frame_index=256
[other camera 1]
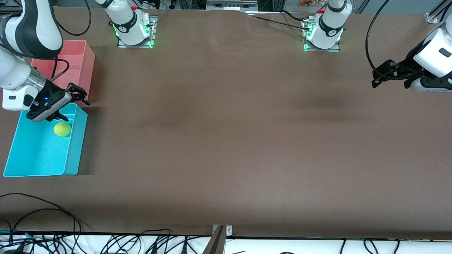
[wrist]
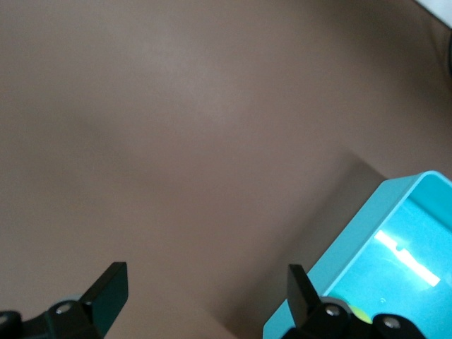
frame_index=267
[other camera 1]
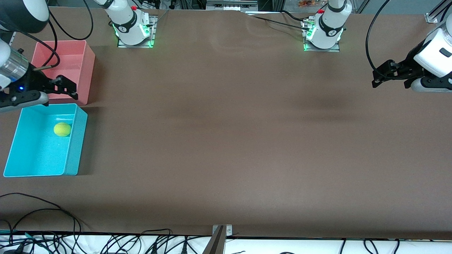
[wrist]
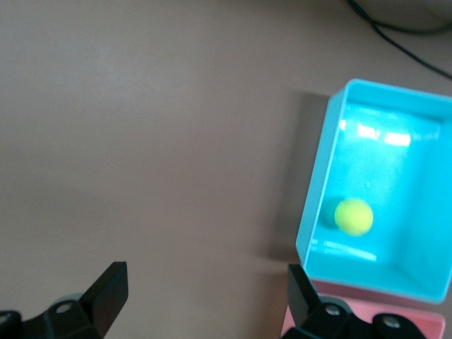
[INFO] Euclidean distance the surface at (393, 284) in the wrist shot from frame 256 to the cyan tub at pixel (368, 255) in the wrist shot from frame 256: 5.5 cm
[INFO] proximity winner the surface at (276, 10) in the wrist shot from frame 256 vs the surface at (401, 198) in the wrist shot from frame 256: the surface at (401, 198) in the wrist shot from frame 256
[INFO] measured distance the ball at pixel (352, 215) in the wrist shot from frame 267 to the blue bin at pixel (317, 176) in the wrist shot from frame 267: 9.1 cm
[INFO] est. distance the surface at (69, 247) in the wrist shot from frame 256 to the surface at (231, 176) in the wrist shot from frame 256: 27.9 cm
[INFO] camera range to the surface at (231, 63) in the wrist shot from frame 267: 49.8 cm
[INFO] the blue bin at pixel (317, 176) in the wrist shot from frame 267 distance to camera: 47.1 cm
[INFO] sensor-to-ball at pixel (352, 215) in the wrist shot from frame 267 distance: 47.3 cm
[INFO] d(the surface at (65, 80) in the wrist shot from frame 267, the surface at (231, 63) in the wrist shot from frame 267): 30.9 cm
